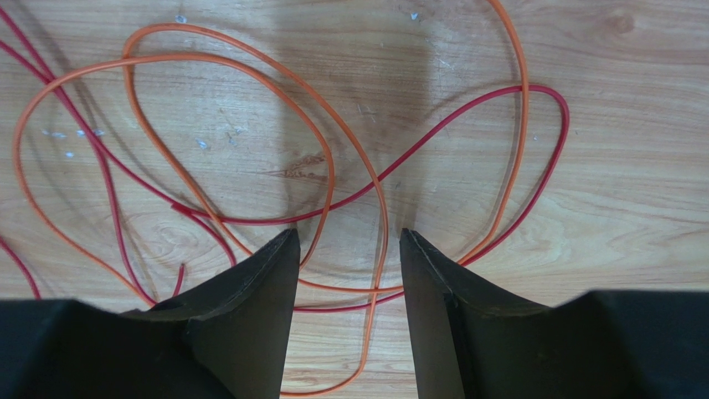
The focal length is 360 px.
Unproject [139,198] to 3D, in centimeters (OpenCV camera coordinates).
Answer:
(-8.2, 0.0, 13.9)

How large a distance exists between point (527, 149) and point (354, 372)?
15.8cm

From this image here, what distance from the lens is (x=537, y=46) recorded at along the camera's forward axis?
112 millimetres

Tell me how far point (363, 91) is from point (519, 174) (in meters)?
0.069

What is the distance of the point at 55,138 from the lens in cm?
12.5

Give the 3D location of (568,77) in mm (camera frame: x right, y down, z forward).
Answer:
(72, -40, 117)

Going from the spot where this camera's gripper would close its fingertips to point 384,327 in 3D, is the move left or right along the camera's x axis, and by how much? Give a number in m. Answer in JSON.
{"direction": "right", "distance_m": 0.019}

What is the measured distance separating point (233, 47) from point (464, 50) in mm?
72

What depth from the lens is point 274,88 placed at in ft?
0.375

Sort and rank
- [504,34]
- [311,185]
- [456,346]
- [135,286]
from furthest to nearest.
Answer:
[135,286] > [311,185] > [504,34] > [456,346]

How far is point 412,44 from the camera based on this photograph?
11.0 cm

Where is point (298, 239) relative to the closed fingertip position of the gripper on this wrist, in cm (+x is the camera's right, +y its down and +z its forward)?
(-2.1, 0.0, 0.0)

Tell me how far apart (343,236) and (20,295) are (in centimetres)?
15.7

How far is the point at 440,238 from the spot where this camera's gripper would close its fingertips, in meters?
0.040

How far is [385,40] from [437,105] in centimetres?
2.8

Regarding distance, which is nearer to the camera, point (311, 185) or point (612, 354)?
point (612, 354)

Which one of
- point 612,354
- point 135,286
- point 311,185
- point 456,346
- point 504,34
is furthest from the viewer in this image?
point 135,286

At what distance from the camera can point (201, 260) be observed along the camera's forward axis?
0.158 meters

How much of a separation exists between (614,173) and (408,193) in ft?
0.265

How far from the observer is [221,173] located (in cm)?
13.4

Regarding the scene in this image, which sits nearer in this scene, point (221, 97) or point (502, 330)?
point (502, 330)

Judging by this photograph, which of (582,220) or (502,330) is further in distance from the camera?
(582,220)

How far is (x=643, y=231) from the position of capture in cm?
15.6

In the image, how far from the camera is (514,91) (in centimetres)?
12.0

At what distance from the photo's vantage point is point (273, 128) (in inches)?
4.90

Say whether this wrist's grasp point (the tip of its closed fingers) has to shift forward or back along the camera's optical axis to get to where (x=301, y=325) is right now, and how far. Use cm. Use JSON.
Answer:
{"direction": "forward", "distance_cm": 3.6}

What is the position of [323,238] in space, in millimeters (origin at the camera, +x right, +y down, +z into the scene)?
(-11, 17, 153)
